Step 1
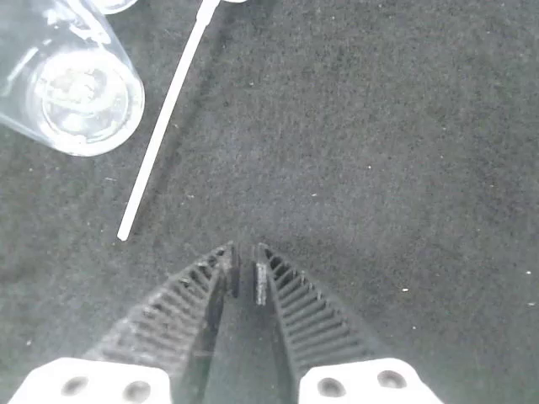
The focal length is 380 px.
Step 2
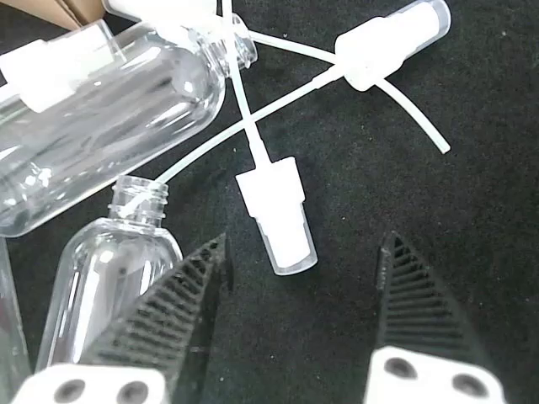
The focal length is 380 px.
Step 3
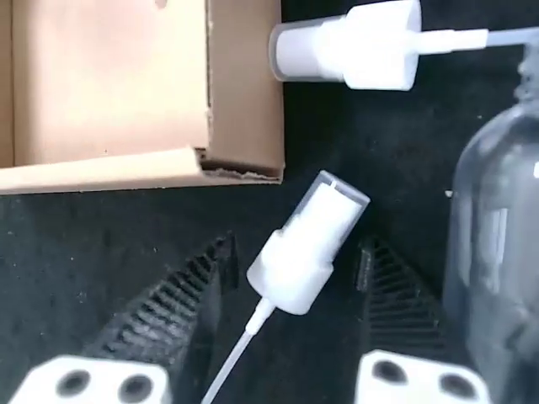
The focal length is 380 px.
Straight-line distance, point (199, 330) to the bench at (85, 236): 10.5 centimeters.
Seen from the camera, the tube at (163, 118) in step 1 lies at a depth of 15.1 centimeters.
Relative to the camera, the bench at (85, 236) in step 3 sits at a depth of 17.6 centimeters.
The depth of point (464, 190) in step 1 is 15.7 centimeters.
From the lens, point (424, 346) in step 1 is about 15.1 centimeters away.
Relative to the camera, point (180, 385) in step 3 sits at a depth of 8.1 centimeters.
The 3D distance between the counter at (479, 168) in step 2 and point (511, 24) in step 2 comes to 6.8 centimeters.
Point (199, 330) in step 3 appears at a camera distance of 9.6 centimeters.
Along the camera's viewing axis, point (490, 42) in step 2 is 16.8 centimeters out.
